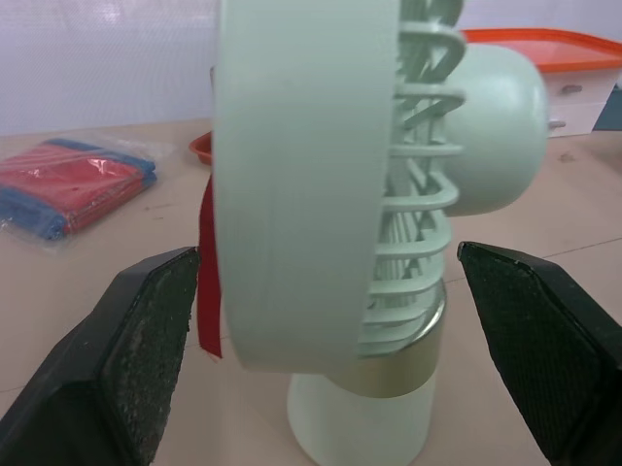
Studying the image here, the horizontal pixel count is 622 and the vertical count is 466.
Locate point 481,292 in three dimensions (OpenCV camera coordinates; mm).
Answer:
(41, 14, 92)

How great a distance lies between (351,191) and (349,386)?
12.1 centimetres

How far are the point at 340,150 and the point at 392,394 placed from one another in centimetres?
12.8

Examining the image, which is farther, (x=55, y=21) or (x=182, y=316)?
(x=55, y=21)

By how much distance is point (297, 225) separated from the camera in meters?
0.07

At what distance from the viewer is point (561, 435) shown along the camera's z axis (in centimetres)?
6.4

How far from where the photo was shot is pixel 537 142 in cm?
10.3

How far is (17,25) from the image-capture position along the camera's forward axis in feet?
1.67

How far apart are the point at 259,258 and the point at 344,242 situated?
0.02 metres

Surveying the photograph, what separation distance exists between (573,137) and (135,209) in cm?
59.7

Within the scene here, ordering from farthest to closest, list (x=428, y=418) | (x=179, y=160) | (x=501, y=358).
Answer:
(x=179, y=160) → (x=428, y=418) → (x=501, y=358)

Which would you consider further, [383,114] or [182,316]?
[182,316]

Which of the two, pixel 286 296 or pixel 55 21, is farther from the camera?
pixel 55 21

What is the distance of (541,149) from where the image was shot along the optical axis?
105 millimetres

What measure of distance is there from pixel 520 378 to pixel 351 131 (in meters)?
0.06

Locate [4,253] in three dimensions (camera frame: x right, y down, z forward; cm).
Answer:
(-25.1, 1.6, 30.8)

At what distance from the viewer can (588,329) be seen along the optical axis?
0.197 feet

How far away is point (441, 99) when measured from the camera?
0.07 metres

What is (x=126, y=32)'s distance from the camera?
556 millimetres

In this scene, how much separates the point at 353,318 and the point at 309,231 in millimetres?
20

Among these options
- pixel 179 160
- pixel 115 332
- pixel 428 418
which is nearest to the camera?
pixel 115 332

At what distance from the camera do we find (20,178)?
0.35 meters

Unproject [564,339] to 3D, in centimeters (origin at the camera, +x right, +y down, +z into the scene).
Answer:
(4.3, 1.8, 6.3)
